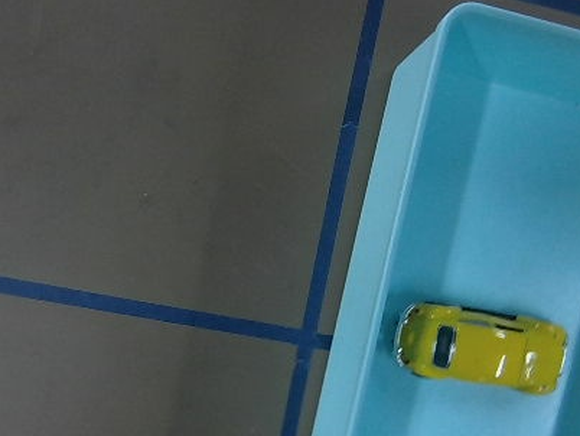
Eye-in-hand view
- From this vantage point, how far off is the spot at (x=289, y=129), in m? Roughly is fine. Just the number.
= 0.41
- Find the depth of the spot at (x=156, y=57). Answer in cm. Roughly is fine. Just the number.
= 39
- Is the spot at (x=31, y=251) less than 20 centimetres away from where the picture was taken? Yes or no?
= no
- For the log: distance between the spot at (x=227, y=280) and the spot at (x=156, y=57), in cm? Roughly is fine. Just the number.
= 14
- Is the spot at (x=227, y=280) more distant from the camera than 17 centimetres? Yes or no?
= yes
